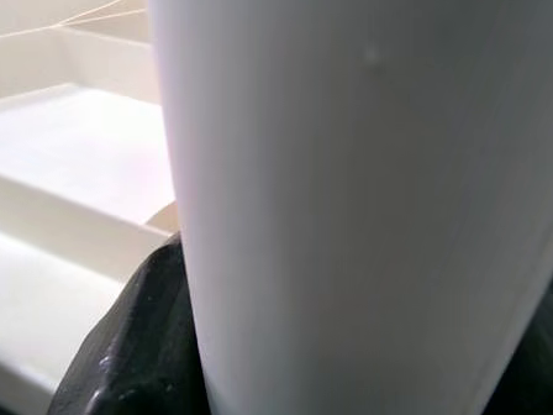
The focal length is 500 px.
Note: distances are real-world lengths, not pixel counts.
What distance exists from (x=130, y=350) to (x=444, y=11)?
0.161 feet

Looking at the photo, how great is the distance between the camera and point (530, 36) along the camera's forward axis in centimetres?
4.3

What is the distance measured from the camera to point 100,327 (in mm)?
62

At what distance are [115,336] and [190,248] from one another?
0.046 ft

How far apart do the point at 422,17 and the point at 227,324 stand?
0.125ft

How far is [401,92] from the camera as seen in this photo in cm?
4.7

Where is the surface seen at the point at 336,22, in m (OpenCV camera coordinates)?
(0.005, -0.017, 0.045)

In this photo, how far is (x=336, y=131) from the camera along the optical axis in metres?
0.05

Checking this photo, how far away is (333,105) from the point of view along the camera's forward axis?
0.160 feet

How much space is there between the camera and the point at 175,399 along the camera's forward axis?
58mm

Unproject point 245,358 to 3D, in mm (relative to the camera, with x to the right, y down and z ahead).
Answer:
(-4, 17, 58)

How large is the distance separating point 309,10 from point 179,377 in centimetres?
4.3

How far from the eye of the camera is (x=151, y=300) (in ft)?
0.21

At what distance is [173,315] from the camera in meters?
0.06

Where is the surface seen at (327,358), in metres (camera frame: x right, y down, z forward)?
(0.005, 0.016, 0.054)

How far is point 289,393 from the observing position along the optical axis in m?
0.06
